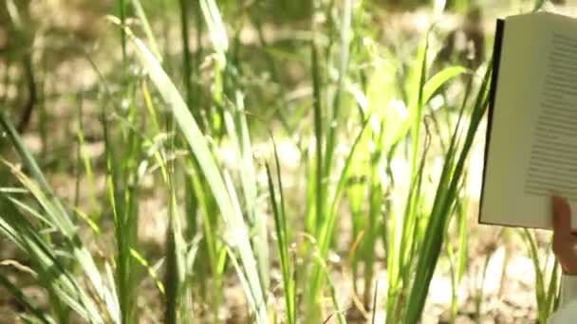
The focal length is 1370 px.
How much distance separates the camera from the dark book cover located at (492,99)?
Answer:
Approx. 1.45 metres
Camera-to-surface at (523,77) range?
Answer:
Approx. 1.46 metres
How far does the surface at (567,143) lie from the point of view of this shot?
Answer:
Approx. 1.49 metres
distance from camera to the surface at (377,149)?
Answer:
Approx. 1.64 metres
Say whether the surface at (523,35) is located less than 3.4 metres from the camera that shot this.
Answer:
Yes
